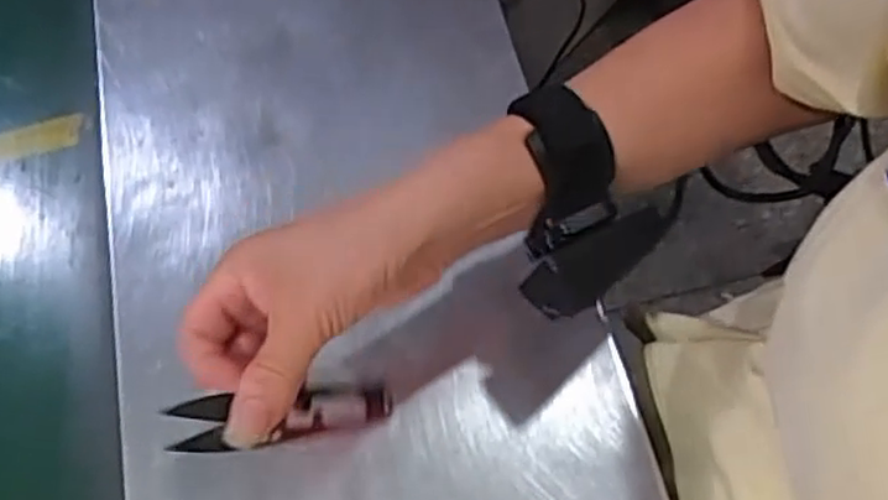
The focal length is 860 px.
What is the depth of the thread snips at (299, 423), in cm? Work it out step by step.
Edge pixels: (161, 413), (390, 394)
Actual size: about 9.4 cm
Apparent size = sqrt((390 - 161)^2 + (413 - 394)^2) = 230 px
Distance from the camera = focal length * actual size / apparent size = 860 * 9.4 / 230 = 35.1 cm
